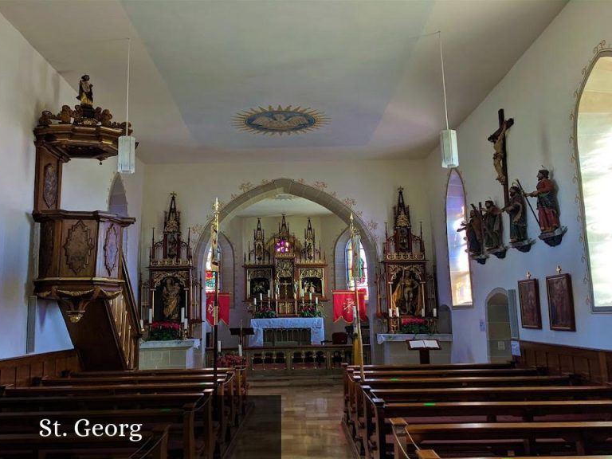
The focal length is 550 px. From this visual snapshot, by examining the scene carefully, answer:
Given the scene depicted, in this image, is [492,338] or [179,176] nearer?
[492,338]

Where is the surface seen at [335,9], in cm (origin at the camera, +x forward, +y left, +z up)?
(704, -38, 283)

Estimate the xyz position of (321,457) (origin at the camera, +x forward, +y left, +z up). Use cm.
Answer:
(645, -18, -269)

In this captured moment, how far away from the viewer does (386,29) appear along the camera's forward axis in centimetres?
760

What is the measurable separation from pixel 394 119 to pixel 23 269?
734cm

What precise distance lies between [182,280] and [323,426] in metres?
6.33

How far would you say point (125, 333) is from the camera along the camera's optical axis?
356 inches

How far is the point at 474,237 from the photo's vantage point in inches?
413

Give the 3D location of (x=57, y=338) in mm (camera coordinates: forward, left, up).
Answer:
(8146, 3703, -1623)

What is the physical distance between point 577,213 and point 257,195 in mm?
8553

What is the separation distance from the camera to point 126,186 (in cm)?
1230

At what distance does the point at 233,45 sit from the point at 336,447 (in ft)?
18.8

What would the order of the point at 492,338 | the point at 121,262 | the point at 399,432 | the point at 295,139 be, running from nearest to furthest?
1. the point at 399,432
2. the point at 121,262
3. the point at 492,338
4. the point at 295,139

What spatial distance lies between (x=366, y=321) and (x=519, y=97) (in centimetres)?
1194

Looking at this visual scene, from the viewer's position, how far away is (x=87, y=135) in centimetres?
757

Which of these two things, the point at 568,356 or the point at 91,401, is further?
the point at 568,356

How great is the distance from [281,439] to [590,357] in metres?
4.07

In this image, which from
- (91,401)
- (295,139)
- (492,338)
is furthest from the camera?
(295,139)

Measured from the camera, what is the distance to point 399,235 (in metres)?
13.6

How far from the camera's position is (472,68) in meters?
8.88

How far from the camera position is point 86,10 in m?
6.98

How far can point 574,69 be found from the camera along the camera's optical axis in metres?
7.05
